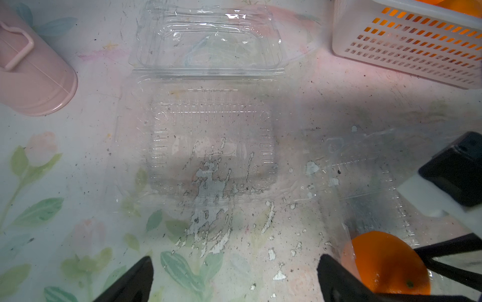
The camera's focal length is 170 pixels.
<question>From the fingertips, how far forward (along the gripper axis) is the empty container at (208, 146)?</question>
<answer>about 163 mm</answer>
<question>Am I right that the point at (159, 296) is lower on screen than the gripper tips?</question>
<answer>yes</answer>
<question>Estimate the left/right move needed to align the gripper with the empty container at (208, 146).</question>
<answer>left: 38 mm</answer>
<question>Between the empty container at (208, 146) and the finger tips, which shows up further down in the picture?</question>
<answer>the finger tips</answer>
